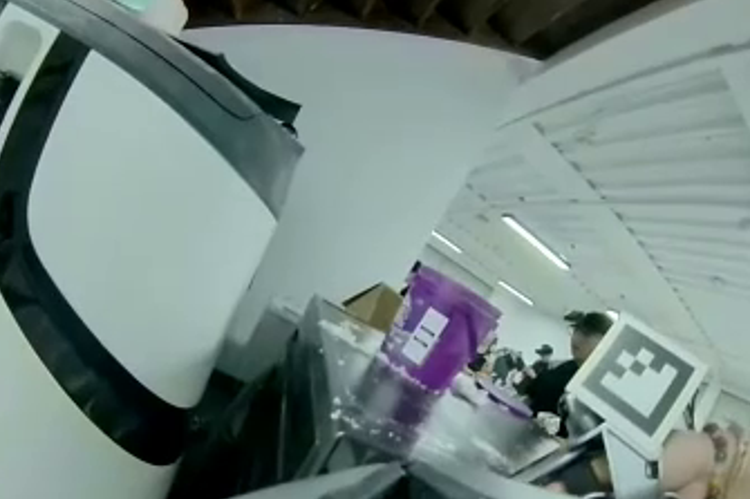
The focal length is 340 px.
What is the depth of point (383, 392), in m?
0.382
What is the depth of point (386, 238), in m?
1.792
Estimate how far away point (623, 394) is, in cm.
17.2
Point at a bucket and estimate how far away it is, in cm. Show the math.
Pixel: (446, 323)
Endpoints: (403, 309), (474, 356)
Size in pixels = √((474 − 403)² + (356 − 309)²) = 85 px
Actual size ≈ 13.4 cm
Distance = focal length × actual size / size in pixels = 340 × 13.4 / 85 = 53.6 cm
